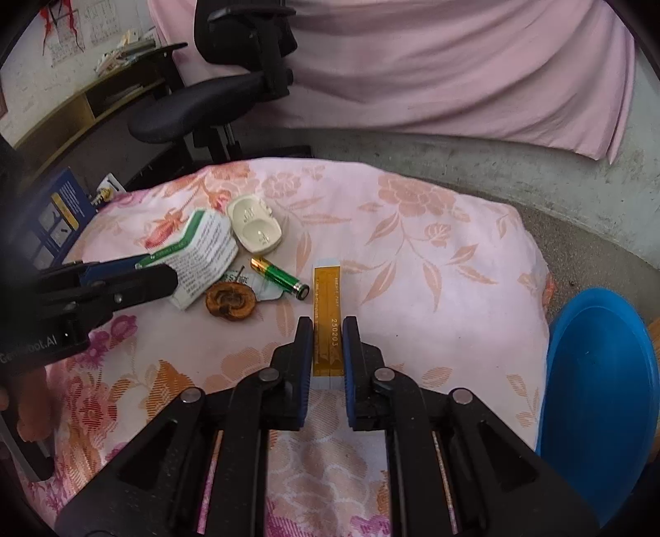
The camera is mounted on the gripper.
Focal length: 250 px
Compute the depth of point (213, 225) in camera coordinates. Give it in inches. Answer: About 6.4 inches
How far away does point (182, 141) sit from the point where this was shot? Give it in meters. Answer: About 1.197 meters
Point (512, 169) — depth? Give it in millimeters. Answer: About 771 millimeters
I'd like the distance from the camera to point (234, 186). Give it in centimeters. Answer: About 21.0 centimeters
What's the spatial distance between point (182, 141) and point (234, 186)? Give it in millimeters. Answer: About 1404 millimeters
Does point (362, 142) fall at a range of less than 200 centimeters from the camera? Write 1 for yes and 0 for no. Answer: 1
